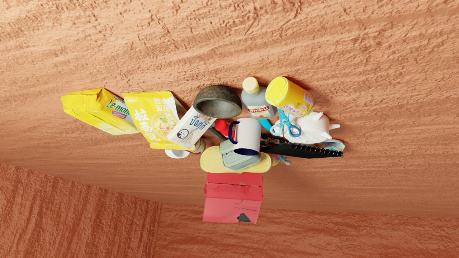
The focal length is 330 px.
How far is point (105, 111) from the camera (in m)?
0.966
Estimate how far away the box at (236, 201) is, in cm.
123.0
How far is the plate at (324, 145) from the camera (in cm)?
115.4
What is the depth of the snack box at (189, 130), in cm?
92.1
